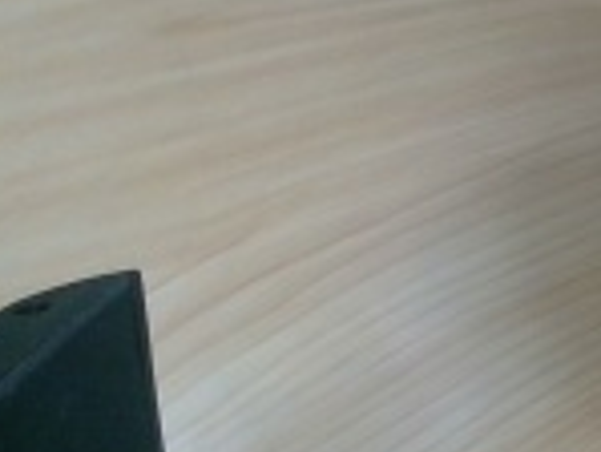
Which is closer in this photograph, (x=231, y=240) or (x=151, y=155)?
(x=231, y=240)

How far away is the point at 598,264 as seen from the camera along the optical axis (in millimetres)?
250

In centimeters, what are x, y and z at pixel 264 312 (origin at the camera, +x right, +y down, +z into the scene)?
(-0.9, 2.3, 24.1)

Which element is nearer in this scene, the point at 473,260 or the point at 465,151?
the point at 473,260

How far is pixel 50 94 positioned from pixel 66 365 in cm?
22.8

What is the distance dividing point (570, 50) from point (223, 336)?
0.170 m

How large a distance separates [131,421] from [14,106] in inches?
8.68

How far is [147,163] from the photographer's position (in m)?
0.275

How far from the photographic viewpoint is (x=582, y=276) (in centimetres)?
24.8

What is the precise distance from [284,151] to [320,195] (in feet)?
0.068

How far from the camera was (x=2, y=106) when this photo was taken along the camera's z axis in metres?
0.289

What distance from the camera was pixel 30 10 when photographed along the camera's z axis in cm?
31.8

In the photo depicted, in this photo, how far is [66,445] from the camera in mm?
77

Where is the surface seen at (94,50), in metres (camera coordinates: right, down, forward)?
(-0.063, -0.056, 0.306)

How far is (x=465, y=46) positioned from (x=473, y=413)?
147 millimetres

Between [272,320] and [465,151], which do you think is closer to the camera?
[272,320]

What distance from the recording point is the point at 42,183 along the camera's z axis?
0.269 metres

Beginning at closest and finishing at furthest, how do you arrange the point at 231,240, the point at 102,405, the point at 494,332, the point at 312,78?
the point at 102,405, the point at 494,332, the point at 231,240, the point at 312,78

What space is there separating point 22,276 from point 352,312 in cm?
8.5

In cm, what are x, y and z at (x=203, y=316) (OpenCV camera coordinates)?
(-2.4, 2.4, 24.0)

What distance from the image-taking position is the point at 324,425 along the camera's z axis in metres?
0.219

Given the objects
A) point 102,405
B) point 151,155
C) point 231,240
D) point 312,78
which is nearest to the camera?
point 102,405

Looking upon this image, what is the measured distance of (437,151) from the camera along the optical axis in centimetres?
28.0
